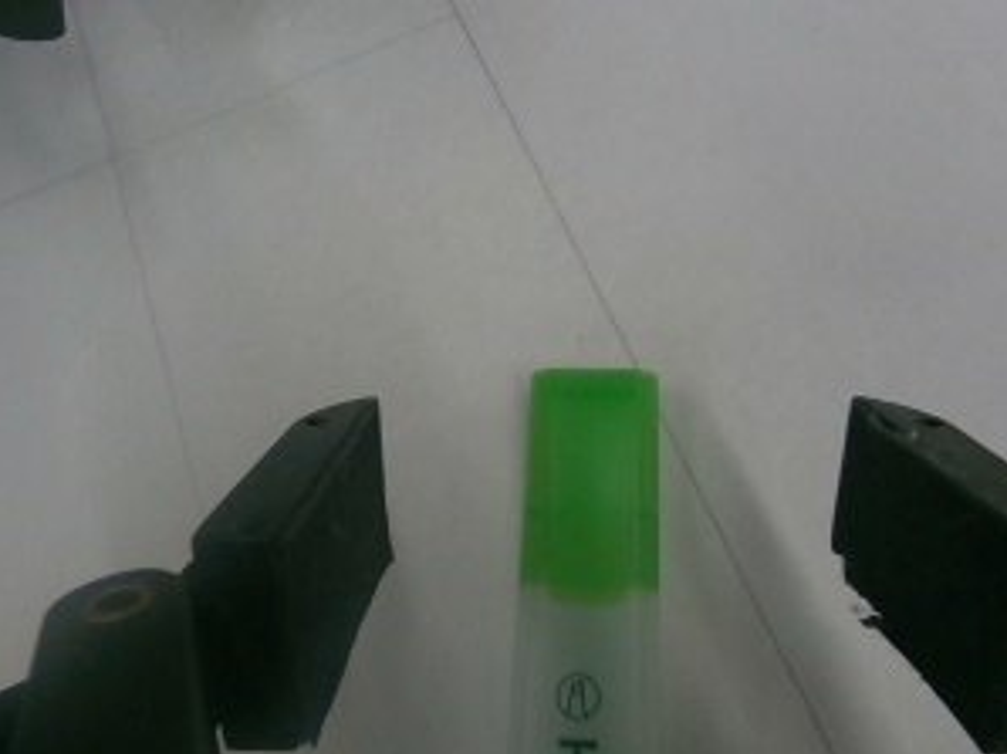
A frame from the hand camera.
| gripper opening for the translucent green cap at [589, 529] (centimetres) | 2.2 |
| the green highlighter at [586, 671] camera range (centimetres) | 11.6 |
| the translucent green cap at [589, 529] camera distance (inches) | 4.9 |
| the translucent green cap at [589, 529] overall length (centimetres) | 4.0 |
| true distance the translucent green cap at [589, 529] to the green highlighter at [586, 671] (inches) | 0.9 |
